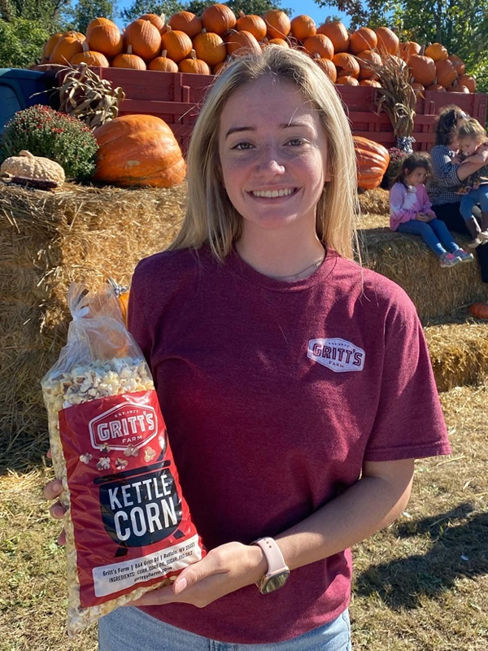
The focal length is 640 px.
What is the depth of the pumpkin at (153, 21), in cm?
832.0
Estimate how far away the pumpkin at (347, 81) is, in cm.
902.3
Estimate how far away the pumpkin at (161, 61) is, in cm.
798.4
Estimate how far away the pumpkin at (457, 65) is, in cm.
1092.2
